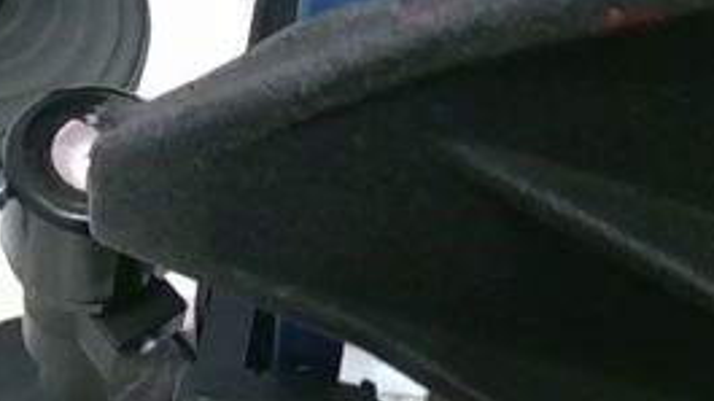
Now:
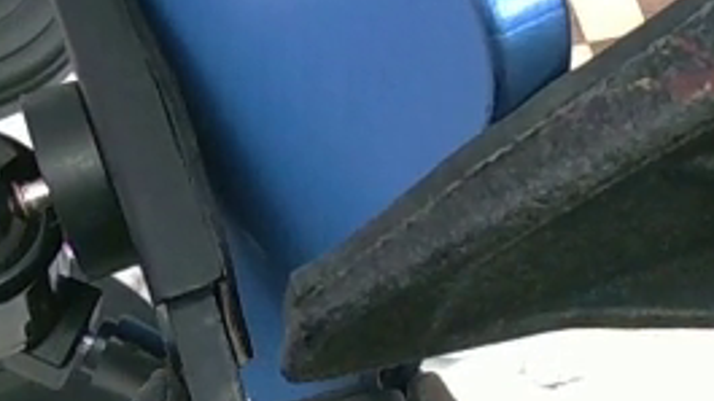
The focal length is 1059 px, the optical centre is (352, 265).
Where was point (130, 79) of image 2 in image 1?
moved
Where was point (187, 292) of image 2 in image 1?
moved
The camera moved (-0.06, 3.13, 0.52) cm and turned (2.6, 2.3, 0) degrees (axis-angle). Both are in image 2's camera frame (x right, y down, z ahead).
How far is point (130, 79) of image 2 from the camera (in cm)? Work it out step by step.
Same point in image 1: it moved, so can't triangulate
Depth by eye ≈ 13.2 cm
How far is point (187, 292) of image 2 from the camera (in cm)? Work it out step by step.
Same point in image 1: it moved, so can't triangulate
Depth by eye ≈ 12.3 cm
